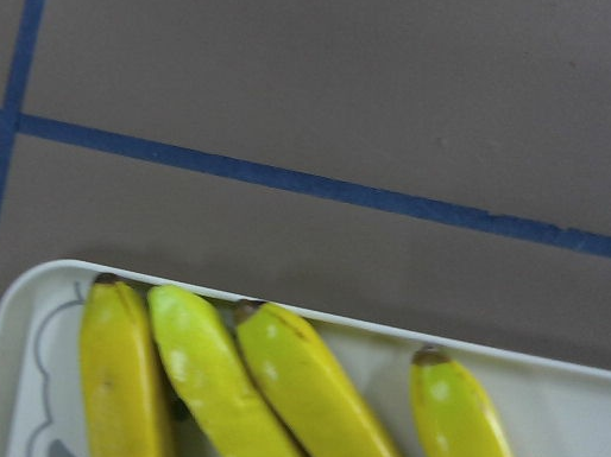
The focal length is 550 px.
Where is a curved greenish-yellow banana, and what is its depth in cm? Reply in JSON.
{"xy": [203, 366], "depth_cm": 22.8}
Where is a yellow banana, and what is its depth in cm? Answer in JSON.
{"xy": [296, 369], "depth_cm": 22.3}
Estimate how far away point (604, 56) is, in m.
0.26
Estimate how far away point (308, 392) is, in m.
0.22
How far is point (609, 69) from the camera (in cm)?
25.7
